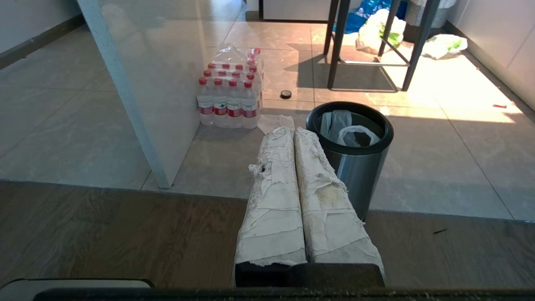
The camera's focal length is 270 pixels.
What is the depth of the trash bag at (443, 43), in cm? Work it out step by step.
Actual span ≈ 13.6 cm
Endpoints: (441, 34), (446, 54)
Span in pixels = √((446 - 441)² + (54 - 34)²) = 21 px
Distance = focal length · actual span / span in pixels = 270 · 13.6 / 21 = 174.9 cm
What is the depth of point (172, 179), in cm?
96.0
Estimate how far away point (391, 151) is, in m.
1.088
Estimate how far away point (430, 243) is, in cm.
80.1
